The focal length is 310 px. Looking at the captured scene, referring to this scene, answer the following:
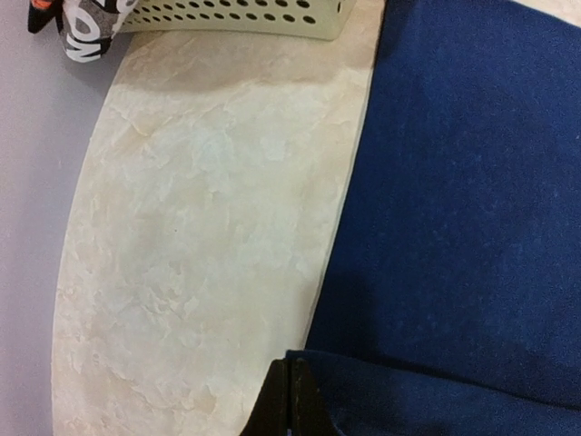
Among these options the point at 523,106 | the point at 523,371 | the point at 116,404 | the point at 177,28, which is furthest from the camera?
the point at 177,28

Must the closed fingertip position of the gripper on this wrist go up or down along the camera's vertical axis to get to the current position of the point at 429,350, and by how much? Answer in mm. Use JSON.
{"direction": "down", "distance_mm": 19}

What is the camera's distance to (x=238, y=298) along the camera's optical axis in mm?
175

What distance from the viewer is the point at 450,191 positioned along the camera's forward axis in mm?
152

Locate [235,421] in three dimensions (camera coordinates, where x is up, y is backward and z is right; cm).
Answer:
(-12.9, -16.0, -3.3)

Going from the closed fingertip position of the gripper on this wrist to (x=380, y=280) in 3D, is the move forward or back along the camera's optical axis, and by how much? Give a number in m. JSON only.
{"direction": "forward", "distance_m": 0.061}

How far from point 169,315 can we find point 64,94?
0.771 ft

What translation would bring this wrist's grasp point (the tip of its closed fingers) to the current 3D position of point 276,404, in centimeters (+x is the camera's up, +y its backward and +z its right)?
(0.6, 2.7, -0.3)

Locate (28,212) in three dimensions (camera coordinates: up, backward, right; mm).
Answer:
(1, -212, -236)

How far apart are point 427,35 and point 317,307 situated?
0.189 meters

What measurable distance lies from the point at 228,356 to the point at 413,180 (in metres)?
0.148

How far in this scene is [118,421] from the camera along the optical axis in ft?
0.599

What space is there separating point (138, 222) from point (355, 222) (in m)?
0.152

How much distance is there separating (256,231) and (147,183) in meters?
0.097

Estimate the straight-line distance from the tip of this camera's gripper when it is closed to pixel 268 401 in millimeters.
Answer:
27

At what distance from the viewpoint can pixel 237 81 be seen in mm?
207

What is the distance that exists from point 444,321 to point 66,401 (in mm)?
320

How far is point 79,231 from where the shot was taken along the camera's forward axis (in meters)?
0.227

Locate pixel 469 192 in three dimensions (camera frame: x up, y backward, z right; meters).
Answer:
(0.011, -0.148, 0.099)

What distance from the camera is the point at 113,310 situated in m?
0.201

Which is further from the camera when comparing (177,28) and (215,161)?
(177,28)

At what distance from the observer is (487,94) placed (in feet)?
0.505

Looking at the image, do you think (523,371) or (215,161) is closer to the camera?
(523,371)

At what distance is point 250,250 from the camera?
179 mm

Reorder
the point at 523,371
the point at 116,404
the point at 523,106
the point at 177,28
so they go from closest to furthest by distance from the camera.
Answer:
the point at 523,371
the point at 523,106
the point at 116,404
the point at 177,28

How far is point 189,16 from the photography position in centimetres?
20.7

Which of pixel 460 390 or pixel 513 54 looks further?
pixel 513 54
